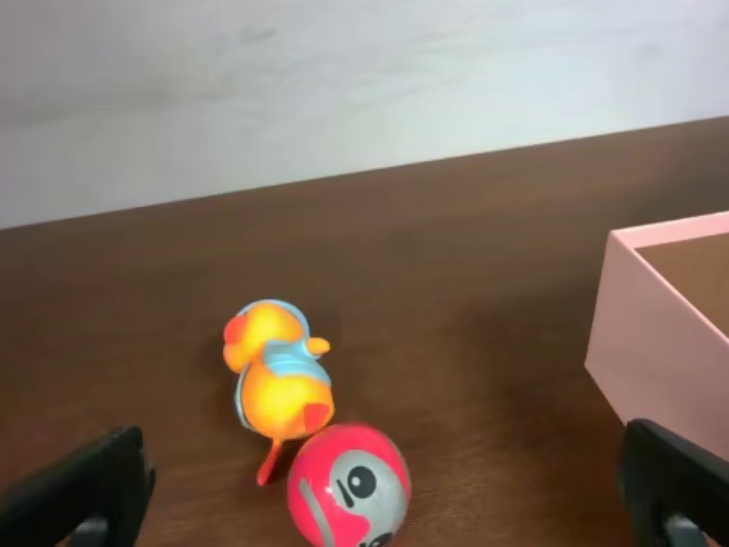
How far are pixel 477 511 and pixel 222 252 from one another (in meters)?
0.35

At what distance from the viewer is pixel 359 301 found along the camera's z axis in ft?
1.32

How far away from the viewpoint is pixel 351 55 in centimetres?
55.8

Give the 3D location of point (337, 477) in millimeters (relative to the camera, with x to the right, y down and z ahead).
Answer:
(-11, 89, 215)

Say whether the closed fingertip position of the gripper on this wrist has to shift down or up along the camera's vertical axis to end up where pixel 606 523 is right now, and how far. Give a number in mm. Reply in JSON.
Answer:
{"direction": "down", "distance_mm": 87}

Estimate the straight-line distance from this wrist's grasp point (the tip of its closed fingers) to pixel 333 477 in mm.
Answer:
134

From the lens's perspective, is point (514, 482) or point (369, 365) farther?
point (369, 365)

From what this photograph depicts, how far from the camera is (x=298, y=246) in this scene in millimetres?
487

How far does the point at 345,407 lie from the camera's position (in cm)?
31.3

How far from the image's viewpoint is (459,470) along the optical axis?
26.5cm

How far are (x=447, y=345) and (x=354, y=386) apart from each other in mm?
72

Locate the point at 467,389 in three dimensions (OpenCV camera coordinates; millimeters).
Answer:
(65, 74, 310)

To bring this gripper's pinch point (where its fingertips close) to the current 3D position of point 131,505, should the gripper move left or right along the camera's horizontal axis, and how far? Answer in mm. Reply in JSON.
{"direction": "left", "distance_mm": 46}

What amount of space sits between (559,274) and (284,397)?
24.7 centimetres

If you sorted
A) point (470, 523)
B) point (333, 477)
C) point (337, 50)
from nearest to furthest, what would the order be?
point (333, 477) → point (470, 523) → point (337, 50)

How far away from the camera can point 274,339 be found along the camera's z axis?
0.31m

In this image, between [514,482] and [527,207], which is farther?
[527,207]

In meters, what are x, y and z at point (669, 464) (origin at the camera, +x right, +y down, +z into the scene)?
(0.049, 0.031, 0.077)

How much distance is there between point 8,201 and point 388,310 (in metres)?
0.51

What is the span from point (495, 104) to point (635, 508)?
58.2 centimetres

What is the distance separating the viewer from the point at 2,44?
51.9 centimetres

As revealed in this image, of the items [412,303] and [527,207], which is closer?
[412,303]

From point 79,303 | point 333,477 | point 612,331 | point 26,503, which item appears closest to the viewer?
point 26,503

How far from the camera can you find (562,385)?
11.91 inches

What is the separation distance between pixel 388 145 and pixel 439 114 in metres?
0.07

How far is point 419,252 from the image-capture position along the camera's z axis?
45.0 centimetres

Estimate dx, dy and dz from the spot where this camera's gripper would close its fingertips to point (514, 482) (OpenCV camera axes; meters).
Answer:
(0.075, 0.076, 0.159)
